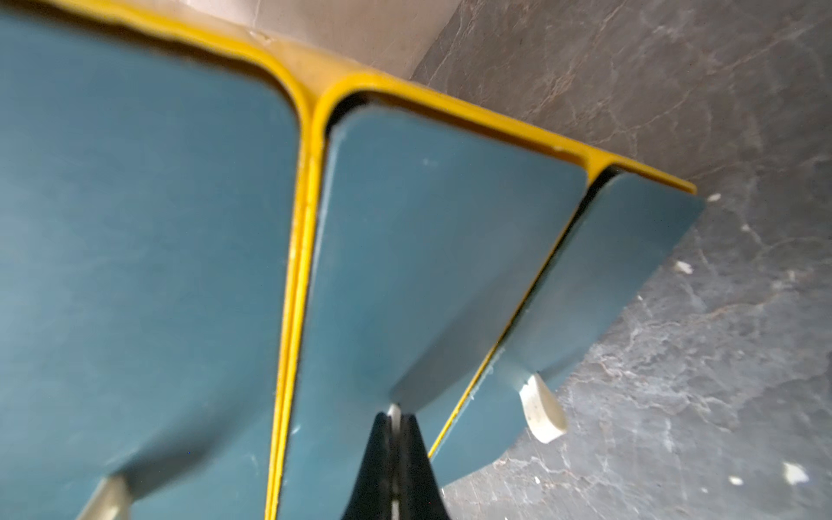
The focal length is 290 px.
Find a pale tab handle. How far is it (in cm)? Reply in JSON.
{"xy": [541, 407], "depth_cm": 12.6}
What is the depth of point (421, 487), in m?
0.066
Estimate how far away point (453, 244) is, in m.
0.070
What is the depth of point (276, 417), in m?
0.081
